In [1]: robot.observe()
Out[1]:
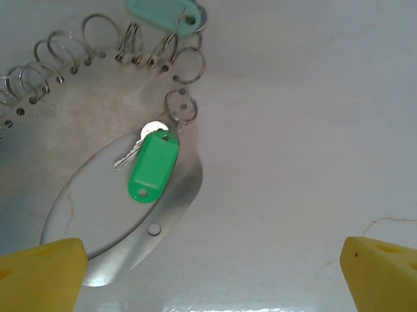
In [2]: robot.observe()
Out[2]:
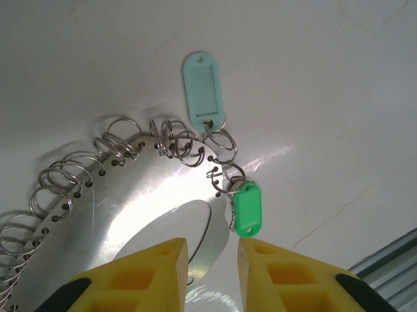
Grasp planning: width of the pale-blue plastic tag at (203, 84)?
Roughly 2.3 cm.
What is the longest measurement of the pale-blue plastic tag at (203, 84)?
Roughly 4.1 cm.
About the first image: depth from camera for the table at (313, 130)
Roughly 18.3 cm.
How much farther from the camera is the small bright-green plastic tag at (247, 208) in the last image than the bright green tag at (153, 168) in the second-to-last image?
3.0 cm.
